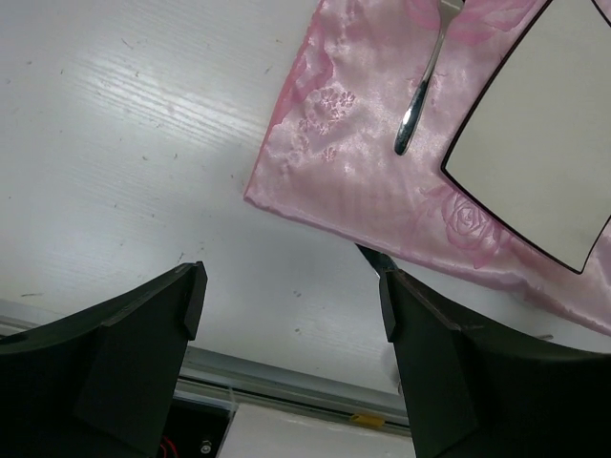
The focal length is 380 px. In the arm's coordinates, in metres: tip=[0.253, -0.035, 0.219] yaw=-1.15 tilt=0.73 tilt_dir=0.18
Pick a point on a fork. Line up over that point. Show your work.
Fork: at (402, 145)
Going straight down, the gripper lands at: (252, 210)
Offset right in the picture: about 0.143 m
Offset up in the picture: about 0.062 m
Picture right, in the arm's axes = (cos(yaw), sin(yaw)) = (cos(-1.15), sin(-1.15)) = (0.408, -0.913)
Picture up, in the arm's axes = (-sin(yaw), cos(yaw)) = (0.913, 0.408)
Move = offset right * picture right + offset up * picture up = 0.143 * (0.408, -0.913) + 0.062 * (0.913, 0.408) = (0.115, -0.105) m
Target = tip + move = (0.253, -0.035) + (0.115, -0.105) = (0.368, -0.140) m
Distance to move = sqrt(0.115^2 + (-0.105)^2) = 0.156 m
Lined up already (within 0.02 m)? 0.156 >= 0.02, so no
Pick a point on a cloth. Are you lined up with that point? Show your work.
Cloth: at (329, 174)
Going straight down, the gripper lands at: (252, 210)
Offset right in the picture: about 0.071 m
Offset up in the picture: about 0.035 m
Picture right, in the arm's axes = (cos(yaw), sin(yaw)) = (cos(-1.15), sin(-1.15)) = (0.408, -0.913)
Picture up, in the arm's axes = (-sin(yaw), cos(yaw)) = (0.913, 0.408)
Move = offset right * picture right + offset up * picture up = 0.071 * (0.408, -0.913) + 0.035 * (0.913, 0.408) = (0.061, -0.051) m
Target = tip + move = (0.253, -0.035) + (0.061, -0.051) = (0.314, -0.086) m
Distance to move = sqrt(0.061^2 + (-0.051)^2) = 0.080 m
Lined up (within 0.02 m)? 0.080 >= 0.02, so no
